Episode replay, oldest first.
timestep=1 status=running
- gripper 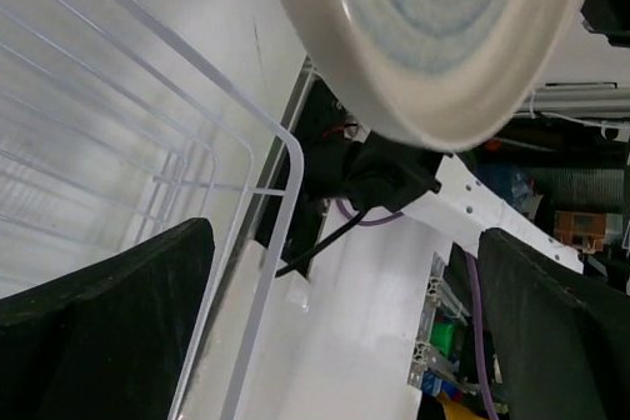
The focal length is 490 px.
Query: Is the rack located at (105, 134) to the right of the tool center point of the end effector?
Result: no
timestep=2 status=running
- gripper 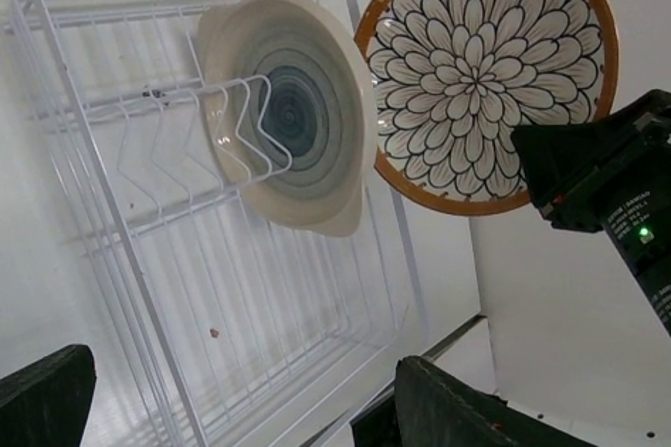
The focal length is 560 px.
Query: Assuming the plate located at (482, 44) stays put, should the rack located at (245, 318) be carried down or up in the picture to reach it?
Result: up
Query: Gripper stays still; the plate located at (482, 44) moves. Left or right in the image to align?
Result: left
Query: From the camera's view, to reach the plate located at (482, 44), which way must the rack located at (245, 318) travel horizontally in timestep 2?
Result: right
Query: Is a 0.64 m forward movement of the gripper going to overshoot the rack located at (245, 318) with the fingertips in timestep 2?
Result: yes
